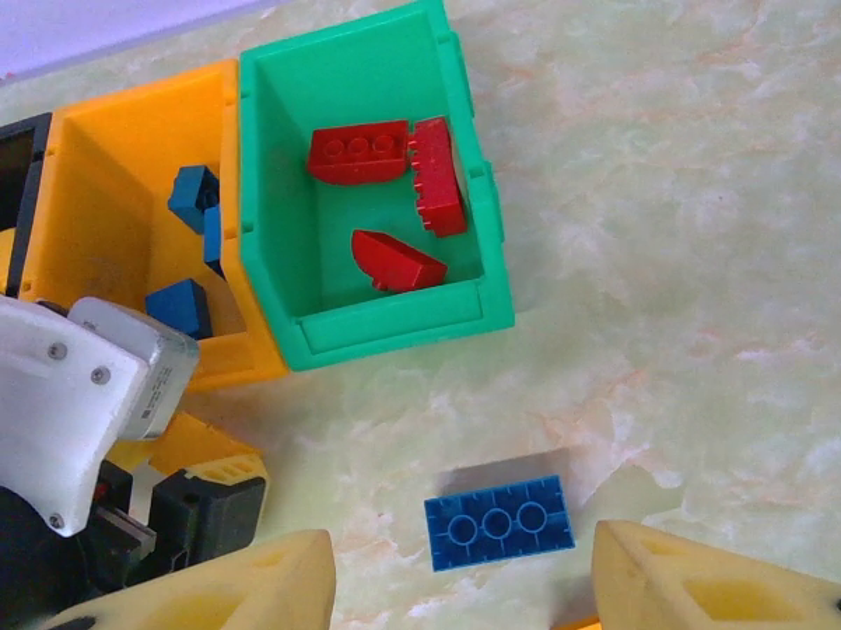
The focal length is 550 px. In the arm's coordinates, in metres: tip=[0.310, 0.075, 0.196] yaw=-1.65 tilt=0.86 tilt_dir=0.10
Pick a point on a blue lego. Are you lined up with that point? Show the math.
Blue lego: at (521, 518)
Spot straight below the gripper: (539, 562)
Offset right in the picture ≈ -0.005 m
Offset up in the picture ≈ 0.019 m
Picture right, in the arm's axes = (cos(yaw), sin(yaw)) = (cos(-1.65), sin(-1.65)) = (-0.079, -0.997)
Picture up, in the arm's axes = (-sin(yaw), cos(yaw)) = (0.997, -0.079)
Move = offset right * picture right + offset up * picture up = -0.005 * (-0.079, -0.997) + 0.019 * (0.997, -0.079) = (0.019, 0.003) m
Target = tip + move = (0.310, 0.075) + (0.019, 0.003) = (0.329, 0.078) m
Length of the move = sqrt(0.019^2 + 0.003^2) = 0.019 m
Lined up (within 0.02 m)? 0.019 < 0.02, so yes
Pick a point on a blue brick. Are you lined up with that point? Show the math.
Blue brick: at (198, 189)
Spot straight below the gripper: (539, 562)
Offset right in the picture ≈ -0.192 m
Offset up in the picture ≈ 0.218 m
Picture right, in the arm's axes = (cos(yaw), sin(yaw)) = (cos(-1.65), sin(-1.65)) = (-0.079, -0.997)
Picture up, in the arm's axes = (-sin(yaw), cos(yaw)) = (0.997, -0.079)
Move = offset right * picture right + offset up * picture up = -0.192 * (-0.079, -0.997) + 0.218 * (0.997, -0.079) = (0.233, 0.174) m
Target = tip + move = (0.310, 0.075) + (0.233, 0.174) = (0.543, 0.249) m
Length of the move = sqrt(0.233^2 + 0.174^2) = 0.291 m
Lined up (within 0.02 m)? 0.291 >= 0.02, so no
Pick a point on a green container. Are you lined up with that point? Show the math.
Green container: at (386, 66)
Spot straight below the gripper: (539, 562)
Offset right in the picture ≈ -0.064 m
Offset up in the picture ≈ 0.271 m
Picture right, in the arm's axes = (cos(yaw), sin(yaw)) = (cos(-1.65), sin(-1.65)) = (-0.079, -0.997)
Picture up, in the arm's axes = (-sin(yaw), cos(yaw)) = (0.997, -0.079)
Move = offset right * picture right + offset up * picture up = -0.064 * (-0.079, -0.997) + 0.271 * (0.997, -0.079) = (0.275, 0.042) m
Target = tip + move = (0.310, 0.075) + (0.275, 0.042) = (0.585, 0.117) m
Length of the move = sqrt(0.275^2 + 0.042^2) = 0.278 m
Lined up (within 0.02 m)? 0.278 >= 0.02, so no
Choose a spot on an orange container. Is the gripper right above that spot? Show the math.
Orange container: at (107, 238)
Spot straight below the gripper: (539, 562)
Offset right in the picture ≈ -0.243 m
Offset up in the picture ≈ 0.185 m
Picture right, in the arm's axes = (cos(yaw), sin(yaw)) = (cos(-1.65), sin(-1.65)) = (-0.079, -0.997)
Picture up, in the arm's axes = (-sin(yaw), cos(yaw)) = (0.997, -0.079)
Move = offset right * picture right + offset up * picture up = -0.243 * (-0.079, -0.997) + 0.185 * (0.997, -0.079) = (0.204, 0.228) m
Target = tip + move = (0.310, 0.075) + (0.204, 0.228) = (0.514, 0.303) m
Length of the move = sqrt(0.204^2 + 0.228^2) = 0.306 m
Lined up (within 0.02 m)? 0.306 >= 0.02, so no
